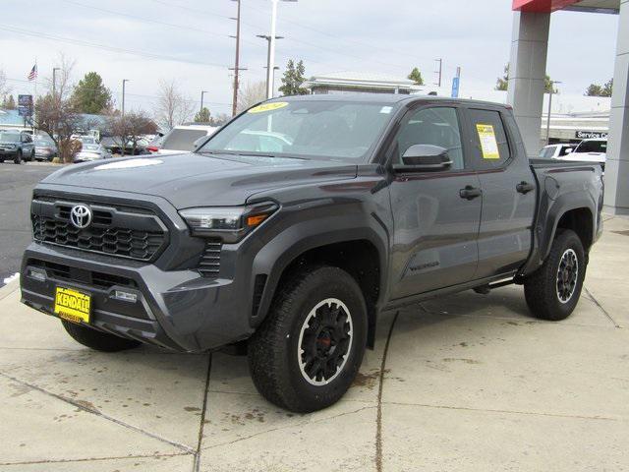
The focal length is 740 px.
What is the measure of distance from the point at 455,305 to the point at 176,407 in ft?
11.6

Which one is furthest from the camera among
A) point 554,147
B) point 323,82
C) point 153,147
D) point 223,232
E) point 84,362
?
point 323,82

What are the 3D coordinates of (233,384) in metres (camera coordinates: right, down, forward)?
(-0.52, 0.95, 4.70)

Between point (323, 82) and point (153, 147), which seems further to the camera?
point (323, 82)

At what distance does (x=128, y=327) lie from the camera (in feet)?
12.5

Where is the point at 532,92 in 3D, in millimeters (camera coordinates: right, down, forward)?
(6139, -4032, 20812)

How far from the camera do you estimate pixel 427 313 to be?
6699mm

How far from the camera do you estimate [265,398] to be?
413 centimetres

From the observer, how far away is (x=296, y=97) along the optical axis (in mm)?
5605

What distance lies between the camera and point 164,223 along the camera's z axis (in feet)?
12.1

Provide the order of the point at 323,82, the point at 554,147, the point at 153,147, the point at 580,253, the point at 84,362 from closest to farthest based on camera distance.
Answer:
the point at 84,362 → the point at 580,253 → the point at 153,147 → the point at 554,147 → the point at 323,82

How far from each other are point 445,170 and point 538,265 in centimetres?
164

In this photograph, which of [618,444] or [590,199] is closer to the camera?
[618,444]

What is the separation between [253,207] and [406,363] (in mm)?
2072

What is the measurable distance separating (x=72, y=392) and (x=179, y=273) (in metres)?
1.34

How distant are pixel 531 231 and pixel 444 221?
4.36ft

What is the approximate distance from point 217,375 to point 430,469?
5.83ft

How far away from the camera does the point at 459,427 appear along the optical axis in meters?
4.11

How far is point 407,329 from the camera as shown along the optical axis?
611 cm

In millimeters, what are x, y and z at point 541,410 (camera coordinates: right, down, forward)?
(1349, 1039, 4395)

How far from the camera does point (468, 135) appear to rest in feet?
18.1

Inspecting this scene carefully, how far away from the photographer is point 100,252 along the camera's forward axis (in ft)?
13.0

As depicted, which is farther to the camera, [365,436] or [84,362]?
[84,362]
